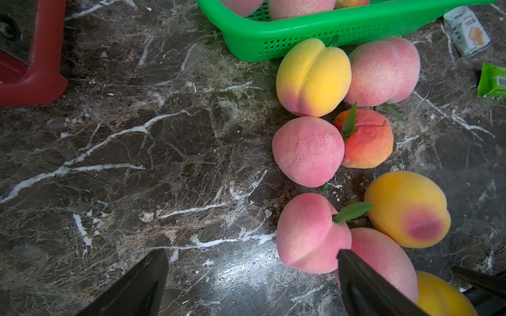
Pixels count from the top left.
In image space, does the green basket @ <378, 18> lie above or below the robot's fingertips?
above

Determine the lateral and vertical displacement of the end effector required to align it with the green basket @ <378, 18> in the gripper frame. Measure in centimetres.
right by 12.2, then up by 12.3

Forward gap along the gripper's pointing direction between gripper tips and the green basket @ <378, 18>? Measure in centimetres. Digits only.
14.6

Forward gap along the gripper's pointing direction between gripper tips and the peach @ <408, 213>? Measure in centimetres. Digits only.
7.8

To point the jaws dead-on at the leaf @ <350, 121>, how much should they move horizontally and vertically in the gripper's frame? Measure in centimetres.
right by 11.3, then up by 3.1

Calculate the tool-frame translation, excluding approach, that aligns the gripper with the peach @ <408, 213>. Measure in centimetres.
right by 16.4, then down by 4.4

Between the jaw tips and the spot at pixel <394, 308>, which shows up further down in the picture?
the spot at pixel <394, 308>

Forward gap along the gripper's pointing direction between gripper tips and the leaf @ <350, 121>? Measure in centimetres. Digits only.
13.5

